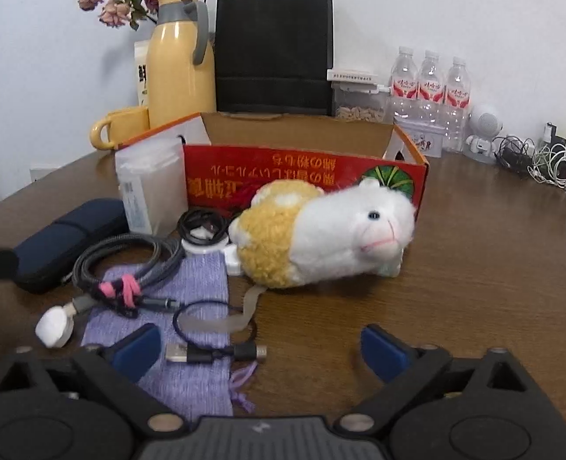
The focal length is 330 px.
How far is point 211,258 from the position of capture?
23.9 centimetres

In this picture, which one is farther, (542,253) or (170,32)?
(170,32)

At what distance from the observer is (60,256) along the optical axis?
21.8 centimetres

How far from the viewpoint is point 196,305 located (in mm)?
205

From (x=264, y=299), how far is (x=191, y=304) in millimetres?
50

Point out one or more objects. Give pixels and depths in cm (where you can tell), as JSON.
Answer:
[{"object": "red cardboard box", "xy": [306, 171], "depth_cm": 30.0}, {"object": "purple cloth", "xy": [192, 280], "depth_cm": 22.4}, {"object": "short black USB cable", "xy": [214, 353]}]

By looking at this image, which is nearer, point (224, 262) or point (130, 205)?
point (224, 262)

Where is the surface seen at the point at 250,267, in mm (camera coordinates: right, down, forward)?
(-21, 24, 210)

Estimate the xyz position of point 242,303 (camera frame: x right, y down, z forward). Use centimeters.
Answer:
(-2.7, 4.9, 21.4)

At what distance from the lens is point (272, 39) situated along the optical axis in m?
0.606

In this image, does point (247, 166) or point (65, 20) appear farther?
point (65, 20)

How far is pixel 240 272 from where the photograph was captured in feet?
0.787

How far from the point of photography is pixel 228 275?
240 millimetres

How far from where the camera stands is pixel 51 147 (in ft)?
3.307

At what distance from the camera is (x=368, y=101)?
0.603m

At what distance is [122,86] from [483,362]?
1049mm

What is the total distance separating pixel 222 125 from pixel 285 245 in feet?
1.279

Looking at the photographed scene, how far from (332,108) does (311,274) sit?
1.764 ft
